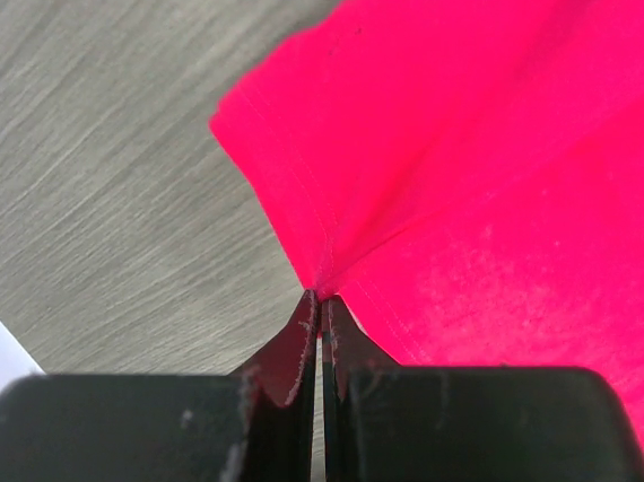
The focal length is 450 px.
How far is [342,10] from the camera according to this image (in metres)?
0.188

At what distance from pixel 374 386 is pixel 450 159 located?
172 millimetres

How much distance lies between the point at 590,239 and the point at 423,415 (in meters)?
0.199

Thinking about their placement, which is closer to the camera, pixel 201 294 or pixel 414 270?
pixel 414 270

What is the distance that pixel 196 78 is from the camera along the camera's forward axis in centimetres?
21.4

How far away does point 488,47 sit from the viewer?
7.14 inches

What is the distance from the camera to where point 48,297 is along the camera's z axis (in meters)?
0.287

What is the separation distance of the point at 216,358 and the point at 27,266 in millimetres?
134

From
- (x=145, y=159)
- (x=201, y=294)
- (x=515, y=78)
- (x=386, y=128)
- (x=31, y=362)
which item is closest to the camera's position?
(x=515, y=78)

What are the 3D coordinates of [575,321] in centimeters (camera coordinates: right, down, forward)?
(12.1, 3.8, 20.7)

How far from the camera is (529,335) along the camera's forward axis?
21.5 cm

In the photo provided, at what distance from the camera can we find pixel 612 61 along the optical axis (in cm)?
16.8

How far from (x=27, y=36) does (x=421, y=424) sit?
0.277 m

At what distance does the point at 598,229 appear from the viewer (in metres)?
0.193

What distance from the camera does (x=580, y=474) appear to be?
0.030 meters

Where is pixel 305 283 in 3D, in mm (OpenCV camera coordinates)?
(-9, 23, 236)

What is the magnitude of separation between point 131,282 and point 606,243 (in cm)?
25.2

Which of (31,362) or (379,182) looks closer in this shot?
(379,182)

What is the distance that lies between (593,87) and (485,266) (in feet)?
0.288

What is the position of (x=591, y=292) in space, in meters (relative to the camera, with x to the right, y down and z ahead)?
(0.126, 0.024, 0.202)

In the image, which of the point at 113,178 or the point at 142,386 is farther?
the point at 113,178

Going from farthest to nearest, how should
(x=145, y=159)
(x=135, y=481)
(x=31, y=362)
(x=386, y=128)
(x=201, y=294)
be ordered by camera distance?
(x=31, y=362), (x=201, y=294), (x=145, y=159), (x=386, y=128), (x=135, y=481)

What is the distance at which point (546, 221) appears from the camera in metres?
0.197
